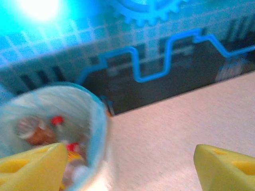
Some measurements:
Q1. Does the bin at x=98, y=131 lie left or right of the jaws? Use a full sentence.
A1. In the photo, the bin at x=98, y=131 is found to the left of the gripper.

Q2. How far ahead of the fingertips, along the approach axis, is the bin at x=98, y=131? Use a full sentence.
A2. The axial distance from the jaws to the bin at x=98, y=131 is 0.140 metres.

